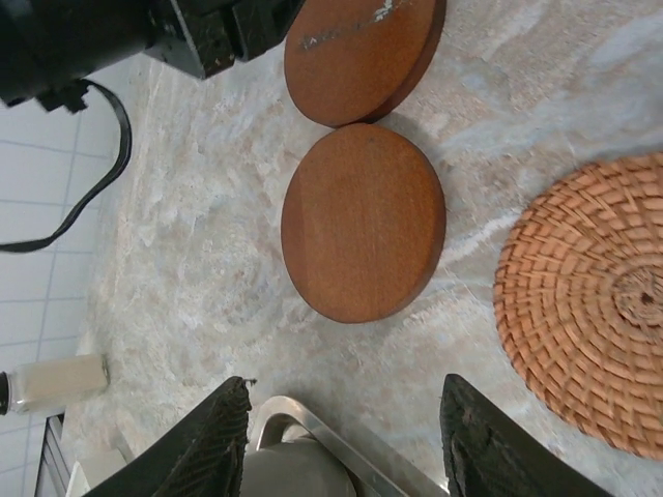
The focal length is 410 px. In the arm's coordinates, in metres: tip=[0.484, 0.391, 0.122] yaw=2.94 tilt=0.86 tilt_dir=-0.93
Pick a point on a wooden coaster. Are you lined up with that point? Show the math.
Wooden coaster: at (365, 217)
Where the gripper would land if it went straight down: (503, 342)
Gap right in the image ≈ -0.068 m
Gap up in the image ≈ 0.061 m
Image right, in the arm's axes = (cos(yaw), sin(yaw)) = (cos(2.94), sin(2.94)) = (-0.980, 0.200)
Image up, in the arm's axes = (-sin(yaw), cos(yaw)) = (-0.200, -0.980)
Move = gap right × image right + gap up × image up = -0.068 × (-0.980, 0.200) + 0.061 × (-0.200, -0.980) = (0.054, -0.073) m
Goal = tip + move = (0.484, 0.391) + (0.054, -0.073) = (0.538, 0.318) m
Length of the move = √(0.054² + (-0.073)²) = 0.091 m
Lined up (within 0.02 m)? 0.091 ≥ 0.02, so no
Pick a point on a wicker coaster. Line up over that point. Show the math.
Wicker coaster: at (578, 279)
Where the gripper would land if it went straight down: (503, 342)
Gap right in the image ≈ 0.030 m
Gap up in the image ≈ 0.028 m
Image right, in the arm's axes = (cos(yaw), sin(yaw)) = (cos(2.94), sin(2.94)) = (-0.980, 0.200)
Image up, in the arm's axes = (-sin(yaw), cos(yaw)) = (-0.200, -0.980)
Move = gap right × image right + gap up × image up = 0.030 × (-0.980, 0.200) + 0.028 × (-0.200, -0.980) = (-0.035, -0.021) m
Goal = tip + move = (0.484, 0.391) + (-0.035, -0.021) = (0.449, 0.370) m
Length of the move = √((-0.035)² + (-0.021)²) = 0.041 m
Lined up to begin with (within 0.02 m)? 0.041 ≥ 0.02, so no
